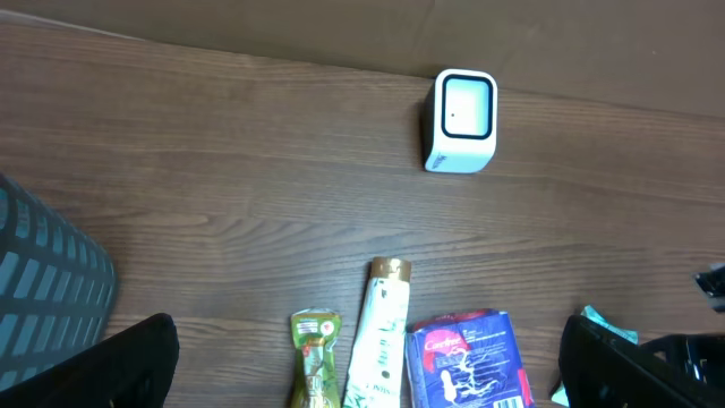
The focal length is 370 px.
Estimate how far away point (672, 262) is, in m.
0.559
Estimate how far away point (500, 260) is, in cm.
51.2
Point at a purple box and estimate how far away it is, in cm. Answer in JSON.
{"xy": [467, 373], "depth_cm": 39.8}
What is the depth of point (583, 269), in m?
0.530
